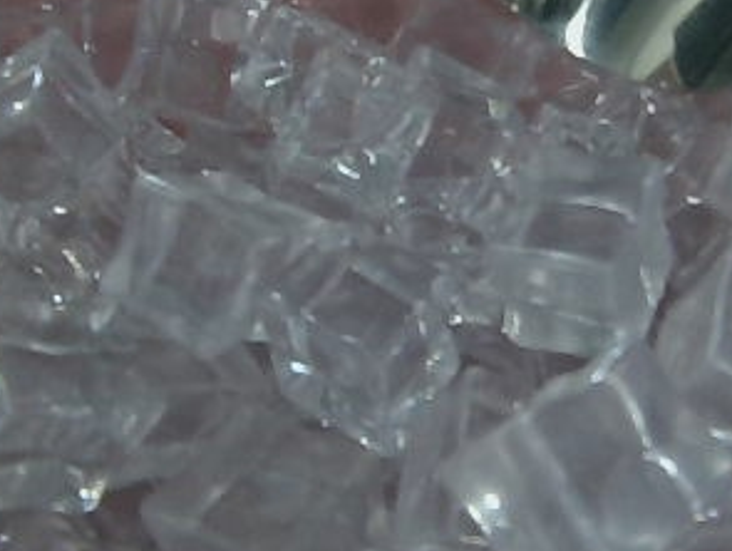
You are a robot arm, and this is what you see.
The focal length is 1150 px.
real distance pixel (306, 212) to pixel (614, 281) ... 4.8 cm
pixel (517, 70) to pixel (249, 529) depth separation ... 5.0 cm
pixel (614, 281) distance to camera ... 16.5 cm
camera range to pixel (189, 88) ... 20.9 cm
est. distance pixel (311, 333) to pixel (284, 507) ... 2.5 cm
